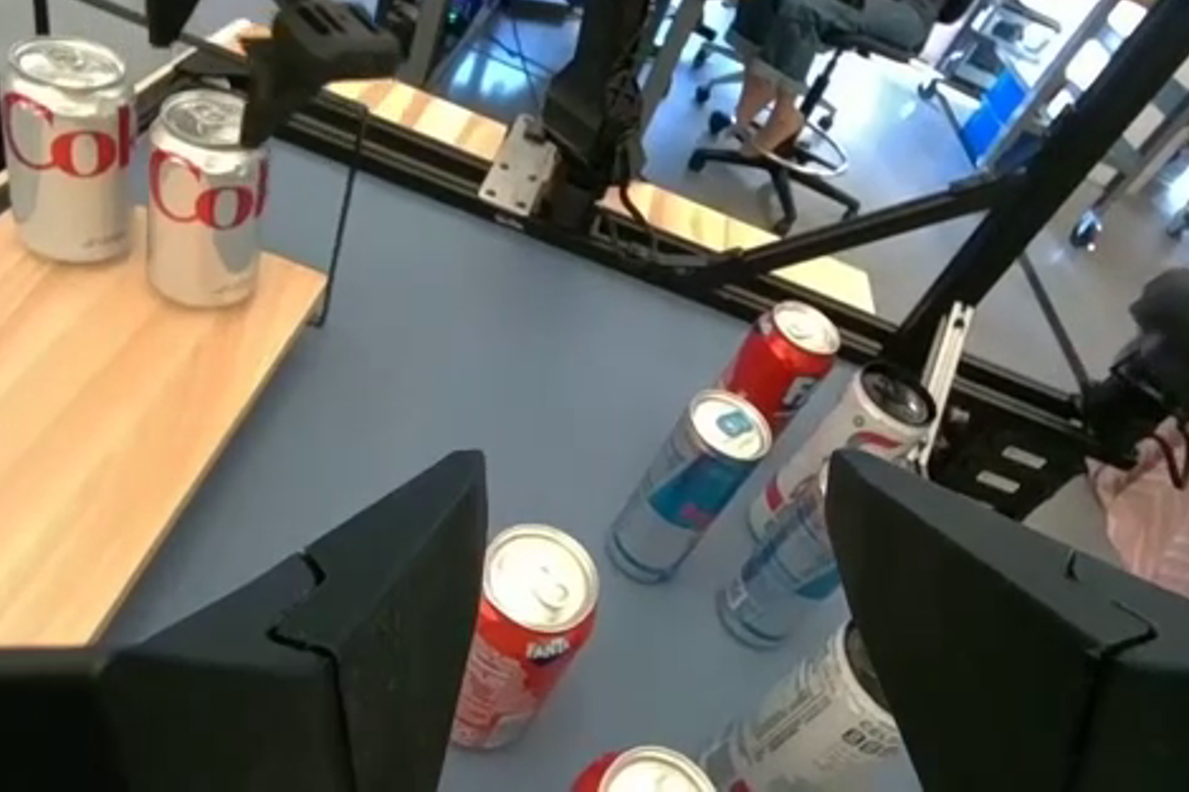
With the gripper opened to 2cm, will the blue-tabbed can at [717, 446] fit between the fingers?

no

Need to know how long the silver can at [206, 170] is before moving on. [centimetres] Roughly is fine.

13cm

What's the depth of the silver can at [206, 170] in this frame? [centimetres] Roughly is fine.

47cm

